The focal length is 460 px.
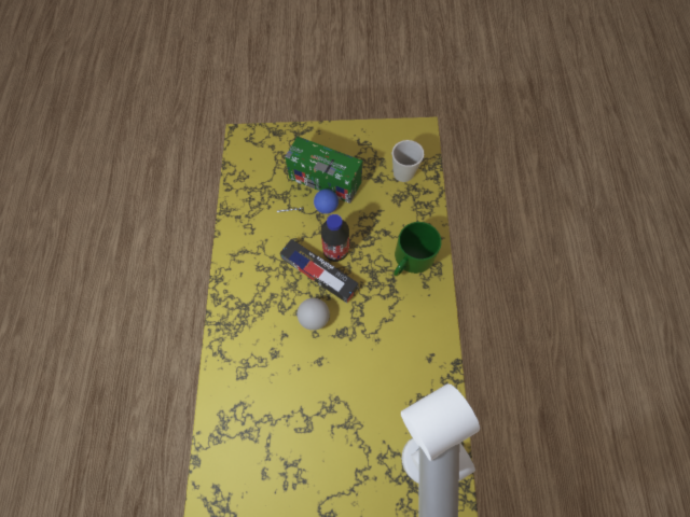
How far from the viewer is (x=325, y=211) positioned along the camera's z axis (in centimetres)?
103.9

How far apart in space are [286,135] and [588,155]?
152.8 centimetres

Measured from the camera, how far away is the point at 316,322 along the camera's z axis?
3.019 ft

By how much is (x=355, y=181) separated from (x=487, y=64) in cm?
162.2

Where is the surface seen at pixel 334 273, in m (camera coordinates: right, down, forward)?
(-0.023, 0.031, 0.982)

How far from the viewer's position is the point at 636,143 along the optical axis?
2.119 m

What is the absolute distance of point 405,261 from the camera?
3.138 feet

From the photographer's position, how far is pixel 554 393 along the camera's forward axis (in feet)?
5.664

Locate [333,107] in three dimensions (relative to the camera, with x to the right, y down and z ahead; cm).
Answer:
(-5.8, -72.6, 221.2)

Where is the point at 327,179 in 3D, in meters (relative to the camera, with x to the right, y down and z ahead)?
(-0.041, -0.177, 1.027)

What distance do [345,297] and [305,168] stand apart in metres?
0.304

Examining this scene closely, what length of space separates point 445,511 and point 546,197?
5.594 ft

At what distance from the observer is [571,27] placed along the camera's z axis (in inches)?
93.53

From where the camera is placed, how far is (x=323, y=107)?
2.213m

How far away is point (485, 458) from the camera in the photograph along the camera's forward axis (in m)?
1.644

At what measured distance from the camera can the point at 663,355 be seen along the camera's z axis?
1.779m

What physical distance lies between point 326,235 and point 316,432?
0.388 metres

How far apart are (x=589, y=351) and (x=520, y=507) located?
0.611m
